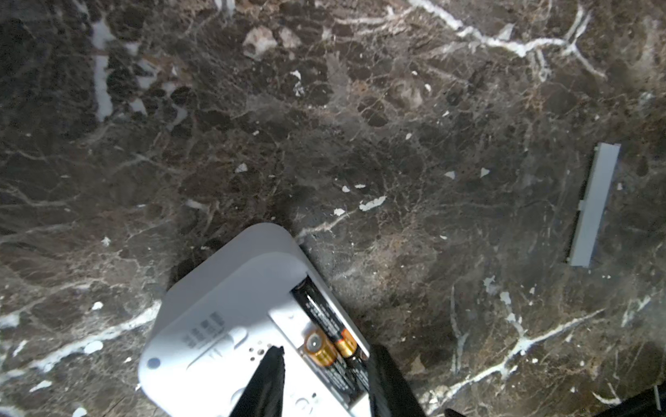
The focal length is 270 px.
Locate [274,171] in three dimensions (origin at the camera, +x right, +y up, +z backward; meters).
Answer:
(-0.032, 0.019, -0.146)

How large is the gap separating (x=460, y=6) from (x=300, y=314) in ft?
0.607

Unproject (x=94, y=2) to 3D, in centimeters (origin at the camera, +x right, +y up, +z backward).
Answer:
(-10.0, 8.1, -10.9)

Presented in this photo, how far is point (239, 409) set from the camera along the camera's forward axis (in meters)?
0.067

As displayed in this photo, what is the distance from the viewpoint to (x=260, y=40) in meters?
0.132

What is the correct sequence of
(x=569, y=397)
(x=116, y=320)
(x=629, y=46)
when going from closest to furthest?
(x=116, y=320) → (x=629, y=46) → (x=569, y=397)

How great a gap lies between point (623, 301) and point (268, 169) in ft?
1.178

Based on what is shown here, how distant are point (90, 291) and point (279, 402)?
11.1 cm

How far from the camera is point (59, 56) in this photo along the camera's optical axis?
0.108m

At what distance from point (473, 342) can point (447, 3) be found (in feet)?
0.735

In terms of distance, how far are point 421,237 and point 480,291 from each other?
0.233 ft

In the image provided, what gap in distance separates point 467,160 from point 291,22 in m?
0.136

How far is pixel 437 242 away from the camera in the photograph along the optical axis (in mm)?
192

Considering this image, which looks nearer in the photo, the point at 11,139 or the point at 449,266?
the point at 11,139

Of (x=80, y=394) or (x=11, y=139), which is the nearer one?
(x=11, y=139)

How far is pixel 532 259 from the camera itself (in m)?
0.226

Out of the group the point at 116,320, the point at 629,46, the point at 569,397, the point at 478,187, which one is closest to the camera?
the point at 116,320

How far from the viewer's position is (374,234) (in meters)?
0.174

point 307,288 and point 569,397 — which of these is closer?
point 307,288

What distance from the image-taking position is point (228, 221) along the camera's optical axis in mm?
143

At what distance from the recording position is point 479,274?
210mm

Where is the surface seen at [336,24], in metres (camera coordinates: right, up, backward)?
(0.001, 0.091, -0.142)

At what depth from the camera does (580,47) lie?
0.658 feet
